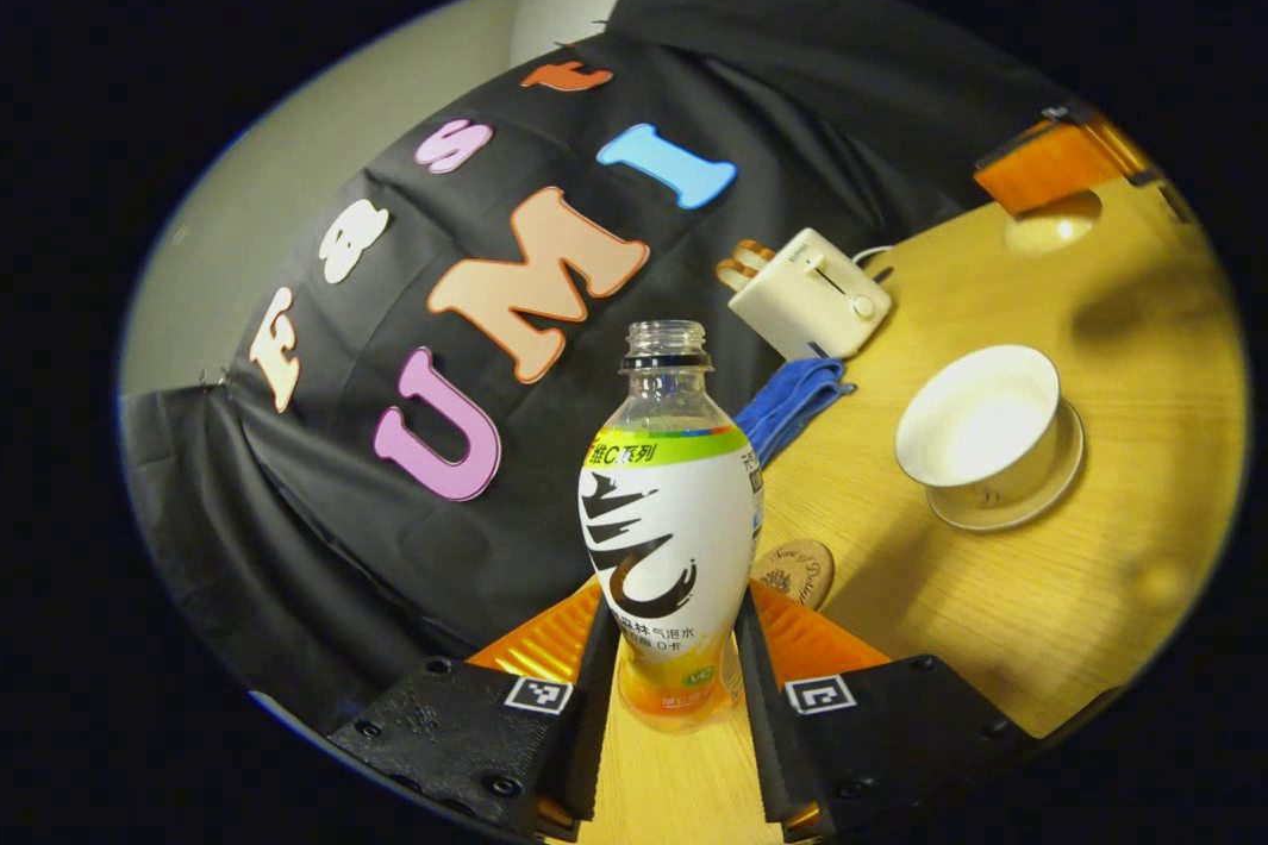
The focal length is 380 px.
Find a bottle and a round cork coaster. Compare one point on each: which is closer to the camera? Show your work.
Bottle: at (672, 486), depth ≈ 9.1 cm
Round cork coaster: at (793, 569), depth ≈ 21.1 cm
Depths: 9.1 < 21.1
Closer: bottle
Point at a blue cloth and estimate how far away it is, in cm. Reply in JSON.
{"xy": [804, 388], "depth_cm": 42.1}
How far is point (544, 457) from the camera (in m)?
0.679
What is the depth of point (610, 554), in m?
0.096
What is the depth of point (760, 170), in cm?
59.5
